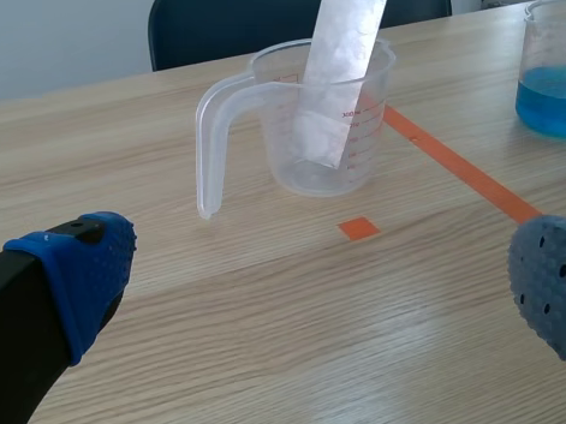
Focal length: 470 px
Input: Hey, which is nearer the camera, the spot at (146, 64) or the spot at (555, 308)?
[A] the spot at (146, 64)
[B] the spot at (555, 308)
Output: [B] the spot at (555, 308)
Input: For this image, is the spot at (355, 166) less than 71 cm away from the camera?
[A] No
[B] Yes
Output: [B] Yes
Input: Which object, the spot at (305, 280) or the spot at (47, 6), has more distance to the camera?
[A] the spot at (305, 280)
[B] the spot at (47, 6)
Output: [B] the spot at (47, 6)
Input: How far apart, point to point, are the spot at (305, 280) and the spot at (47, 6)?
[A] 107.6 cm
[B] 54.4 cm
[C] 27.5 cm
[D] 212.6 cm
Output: [A] 107.6 cm
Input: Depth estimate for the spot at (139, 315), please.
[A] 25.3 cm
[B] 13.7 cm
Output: [A] 25.3 cm
